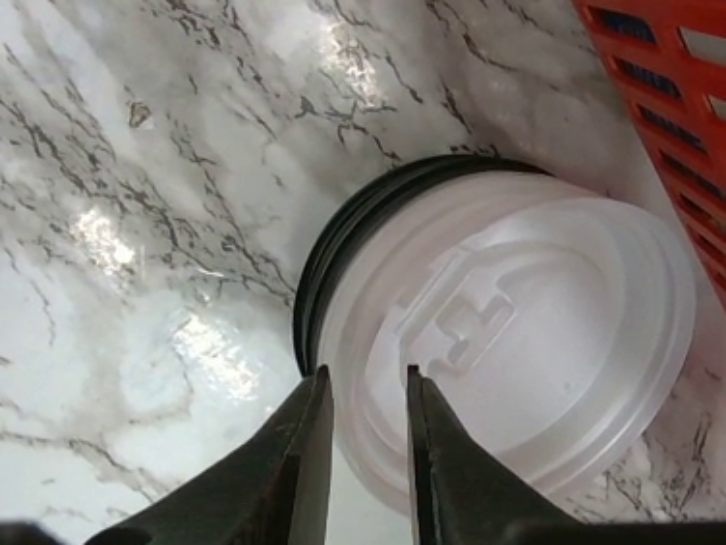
Prompt: Tell me: the spot at pixel (719, 397) or the spot at pixel (427, 234), which is nearer the camera?
1: the spot at pixel (719, 397)
2: the spot at pixel (427, 234)
Response: 2

Prompt: Tell me: the spot at pixel (642, 200) or the spot at pixel (462, 414), which is nearer the camera?
1: the spot at pixel (462, 414)
2: the spot at pixel (642, 200)
Response: 1

Prompt: Tell me: the spot at pixel (530, 455) or the spot at pixel (520, 497), which is nearer the camera?
1: the spot at pixel (530, 455)
2: the spot at pixel (520, 497)
Response: 2

Prompt: Tell me the distance from the camera to the top lid at pixel (530, 329).
1: 7.4 inches
2: 33.2 inches
3: 15.7 inches
Response: 1

Prompt: If you measured straight from the top lid at pixel (530, 329) to the spot at pixel (462, 414) with a ruler, what would you get?
1: 1.1 inches
2: 2.1 inches
3: 0.6 inches
Response: 1

Prompt: Estimate, in the real 3D scene, the distance from the spot at pixel (642, 200) to the spot at pixel (530, 455).
1: 3.4 inches
2: 1.9 inches
Response: 1

